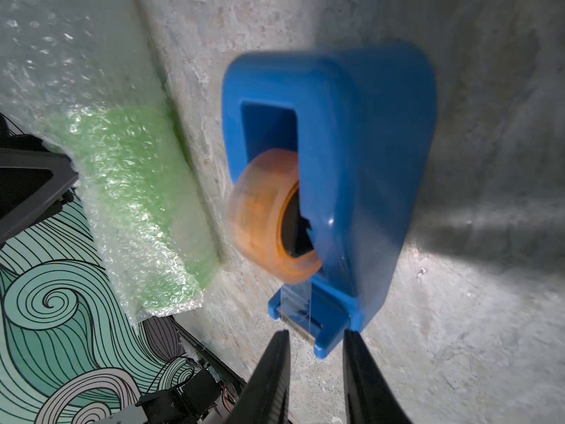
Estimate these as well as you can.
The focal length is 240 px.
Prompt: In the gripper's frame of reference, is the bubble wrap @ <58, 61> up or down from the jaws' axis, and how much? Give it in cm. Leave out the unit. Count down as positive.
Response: -9.9

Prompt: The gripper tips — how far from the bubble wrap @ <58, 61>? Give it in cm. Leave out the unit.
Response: 22.2

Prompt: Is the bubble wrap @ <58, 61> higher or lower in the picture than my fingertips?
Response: higher

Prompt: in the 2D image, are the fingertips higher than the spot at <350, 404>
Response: yes

